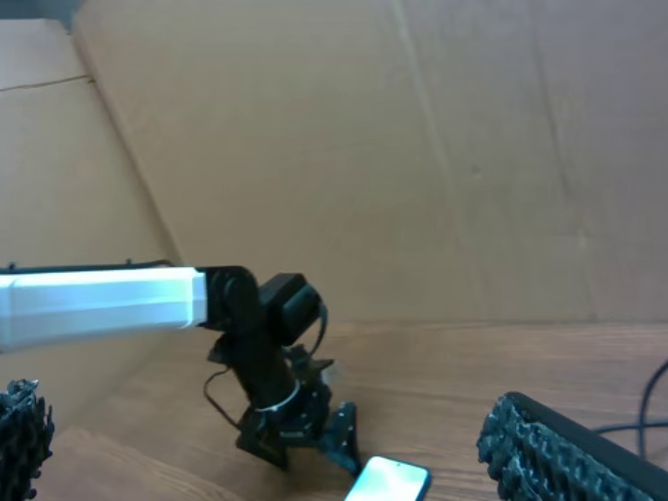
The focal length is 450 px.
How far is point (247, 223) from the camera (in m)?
0.91
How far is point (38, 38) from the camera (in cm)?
99.3
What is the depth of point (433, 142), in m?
0.60
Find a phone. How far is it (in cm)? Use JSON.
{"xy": [394, 480], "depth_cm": 47.9}
